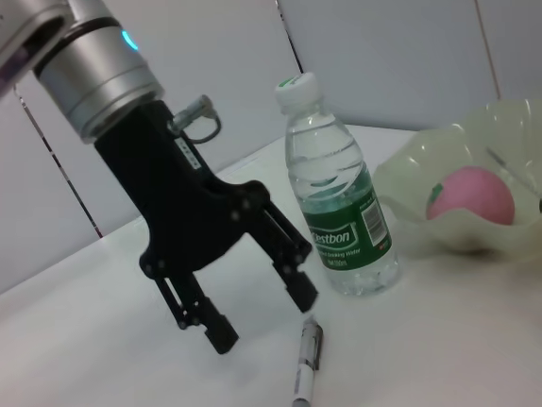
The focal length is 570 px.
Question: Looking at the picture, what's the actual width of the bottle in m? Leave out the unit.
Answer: 0.057

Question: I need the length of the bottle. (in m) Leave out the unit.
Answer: 0.180

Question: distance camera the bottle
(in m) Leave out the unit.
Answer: 0.420

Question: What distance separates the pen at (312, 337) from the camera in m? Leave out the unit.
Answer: 0.425

